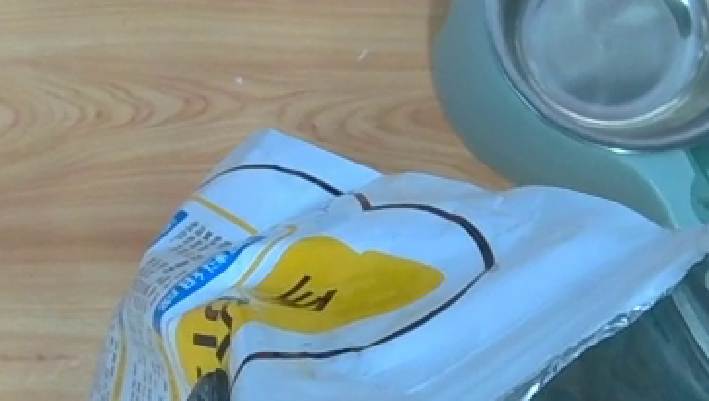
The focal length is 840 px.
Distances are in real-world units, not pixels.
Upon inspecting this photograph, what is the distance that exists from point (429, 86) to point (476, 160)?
0.146 ft

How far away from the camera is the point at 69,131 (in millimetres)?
428

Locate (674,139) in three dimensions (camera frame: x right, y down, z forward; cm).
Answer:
(13.6, -2.5, 38.9)

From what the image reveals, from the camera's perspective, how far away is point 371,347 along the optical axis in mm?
118

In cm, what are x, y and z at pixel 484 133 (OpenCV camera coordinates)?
(6.0, -3.1, 42.2)

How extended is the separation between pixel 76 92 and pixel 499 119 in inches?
8.37

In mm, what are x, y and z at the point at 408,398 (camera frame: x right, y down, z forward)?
(7, 25, 108)

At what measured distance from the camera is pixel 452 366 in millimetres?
113

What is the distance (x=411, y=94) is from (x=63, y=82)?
0.591 ft

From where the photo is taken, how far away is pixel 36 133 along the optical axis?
42.7cm

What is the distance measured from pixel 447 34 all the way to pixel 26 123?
0.715ft

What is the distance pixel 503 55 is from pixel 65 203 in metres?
0.22

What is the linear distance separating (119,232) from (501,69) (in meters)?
0.20

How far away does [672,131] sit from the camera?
39.9 centimetres

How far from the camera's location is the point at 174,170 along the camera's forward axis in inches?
16.88

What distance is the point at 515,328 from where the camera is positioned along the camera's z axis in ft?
0.39

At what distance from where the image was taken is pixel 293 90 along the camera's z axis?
0.44m

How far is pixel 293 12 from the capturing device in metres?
0.45
